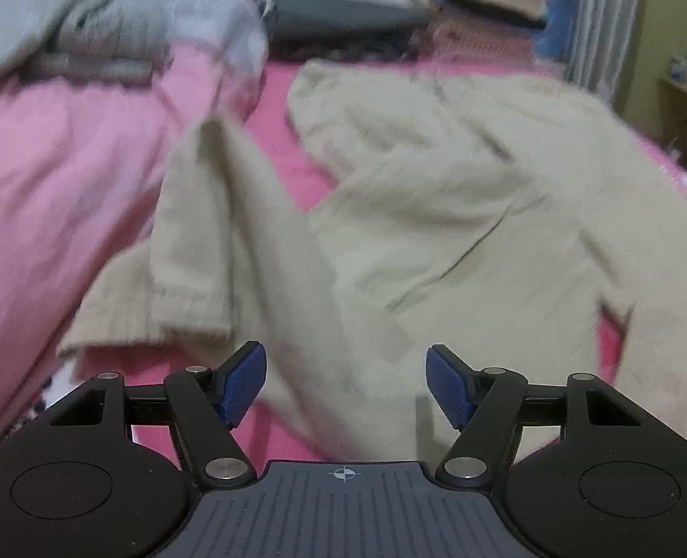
Prompt: Of the two, the beige garment @ (452, 203) and the bed @ (279, 115), which one is farther back?
Response: The bed, by depth.

Prompt: More than 4 inches between the camera and the pink duvet @ (36, 182)?
Response: Yep.

Prompt: Which is farther away in this picture, the spot at (596, 40) or the spot at (441, 9)?
Response: I'd go with the spot at (596, 40).

Prompt: Check: the spot at (638, 86) nearer than 100 inches to camera?
Response: Yep.

Prompt: what is distance between the pink duvet @ (36, 182) and the bed @ (279, 115)
Response: I'd say 11.8 inches.

